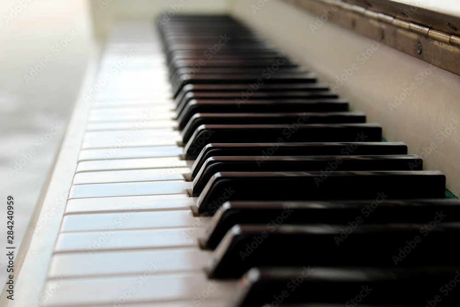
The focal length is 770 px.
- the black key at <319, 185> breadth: 9 mm.
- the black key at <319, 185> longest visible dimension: 90 mm.
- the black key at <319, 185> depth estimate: 281 mm.
